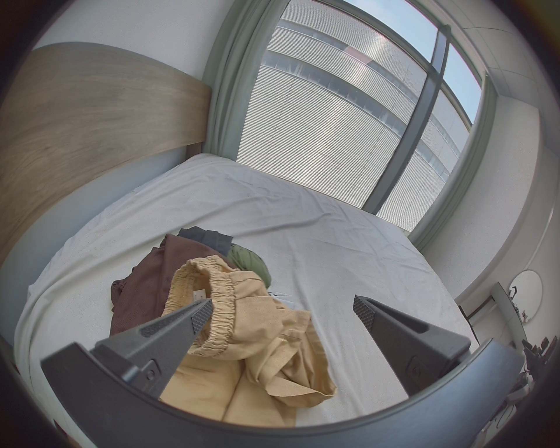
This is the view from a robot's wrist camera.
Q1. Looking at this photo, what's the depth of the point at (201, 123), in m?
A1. 0.812 meters

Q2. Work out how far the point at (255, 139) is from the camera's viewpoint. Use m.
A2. 1.063 meters

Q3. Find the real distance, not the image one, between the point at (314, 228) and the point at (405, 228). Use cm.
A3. 157.5 centimeters

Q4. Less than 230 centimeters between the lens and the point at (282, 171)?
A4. Yes

